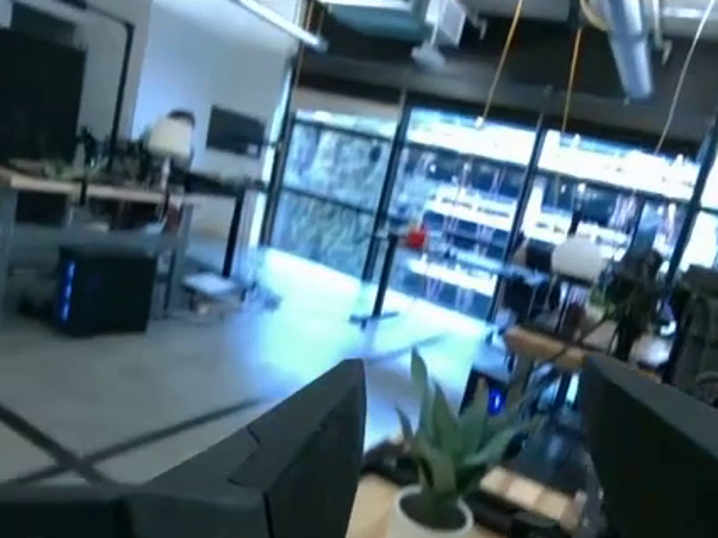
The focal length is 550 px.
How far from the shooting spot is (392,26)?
500.8 cm

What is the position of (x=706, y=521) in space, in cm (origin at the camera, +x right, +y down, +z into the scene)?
(4.2, 3.1, 6.0)

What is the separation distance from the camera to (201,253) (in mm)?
5084

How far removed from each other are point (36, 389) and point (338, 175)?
352.1 centimetres

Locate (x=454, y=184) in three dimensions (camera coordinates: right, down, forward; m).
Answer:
(0.884, -0.779, 5.024)

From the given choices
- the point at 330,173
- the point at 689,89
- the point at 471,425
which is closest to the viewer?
the point at 471,425

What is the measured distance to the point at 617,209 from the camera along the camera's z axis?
4.345m

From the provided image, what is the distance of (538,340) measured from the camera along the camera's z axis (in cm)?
200.8

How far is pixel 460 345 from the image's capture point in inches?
176.98

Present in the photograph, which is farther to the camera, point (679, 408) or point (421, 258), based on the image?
point (421, 258)

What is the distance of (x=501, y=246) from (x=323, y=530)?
4.919 m

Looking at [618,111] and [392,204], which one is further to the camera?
[392,204]

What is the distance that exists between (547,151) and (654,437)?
4936 mm

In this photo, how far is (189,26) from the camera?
4.626 meters

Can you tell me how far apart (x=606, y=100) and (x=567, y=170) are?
0.644m

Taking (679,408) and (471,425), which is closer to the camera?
(679,408)

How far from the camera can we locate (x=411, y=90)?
5214mm

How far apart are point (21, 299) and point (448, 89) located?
12.148 ft

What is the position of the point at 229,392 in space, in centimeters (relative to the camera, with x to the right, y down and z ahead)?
(-66.0, 64.7, 294.1)

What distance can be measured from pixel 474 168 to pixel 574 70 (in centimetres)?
117.9

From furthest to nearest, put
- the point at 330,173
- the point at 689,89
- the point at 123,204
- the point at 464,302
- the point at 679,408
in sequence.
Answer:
the point at 330,173
the point at 464,302
the point at 689,89
the point at 123,204
the point at 679,408

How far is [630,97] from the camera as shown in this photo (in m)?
4.184

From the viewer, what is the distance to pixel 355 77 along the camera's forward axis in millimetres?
5472
